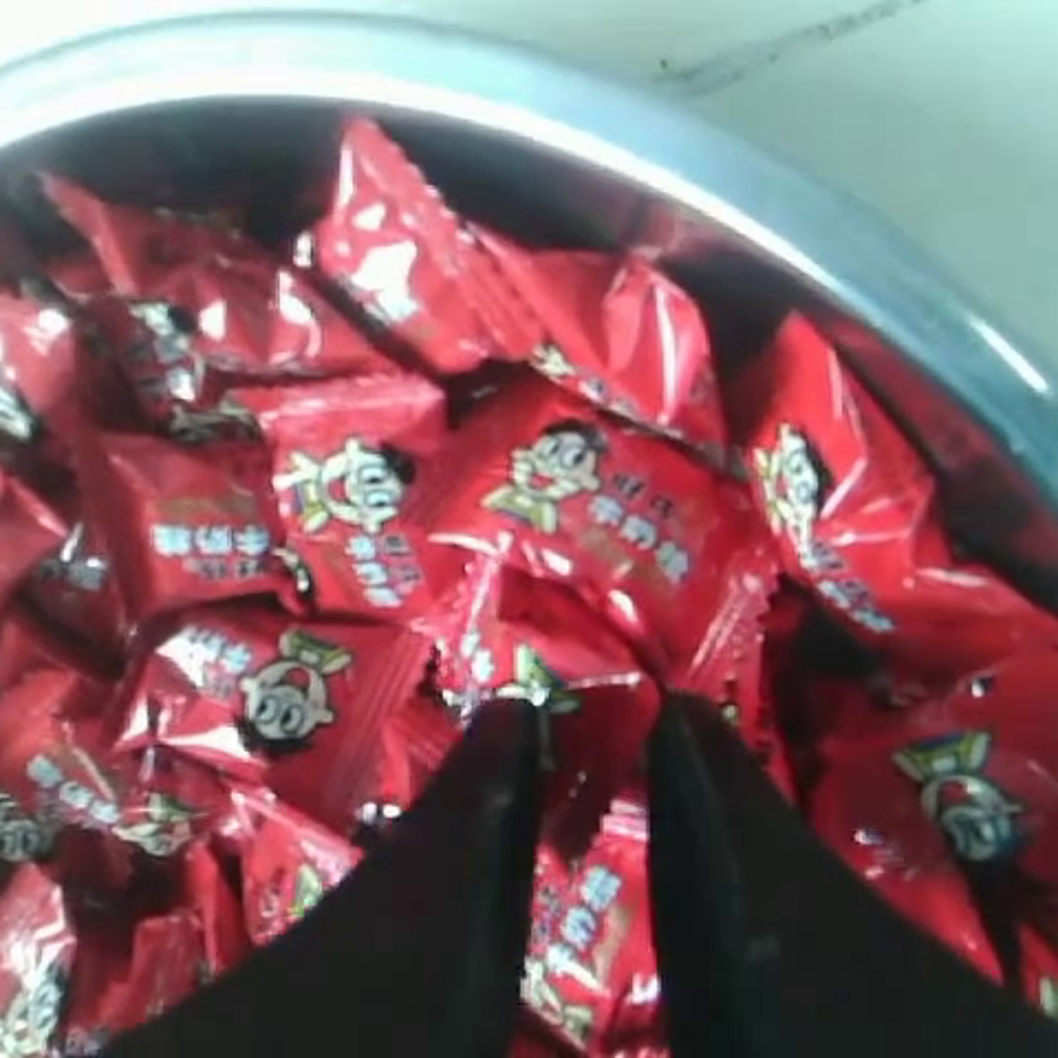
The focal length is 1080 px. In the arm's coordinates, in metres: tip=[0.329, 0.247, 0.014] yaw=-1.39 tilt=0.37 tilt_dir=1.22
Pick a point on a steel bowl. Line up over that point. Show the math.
Steel bowl: pixel (563, 153)
Going straight down, the gripper lands at: (596, 771)
Offset right in the picture ~ -0.004 m
Offset up in the picture ~ 0.065 m
Picture right, in the arm's axes = (cos(yaw), sin(yaw)) = (cos(-1.39), sin(-1.39)) = (0.180, -0.984)
Picture up, in the arm's axes = (-sin(yaw), cos(yaw)) = (0.984, 0.180)
Move = offset right * picture right + offset up * picture up = -0.004 * (0.180, -0.984) + 0.065 * (0.984, 0.180) = (0.063, 0.016) m
Goal = tip + move = (0.329, 0.247) + (0.063, 0.016) = (0.392, 0.263) m
Distance to move = sqrt(0.063**2 + 0.016**2) = 0.065 m
Lined up to begin with (within 0.02 m)? 0.065 >= 0.02, so no
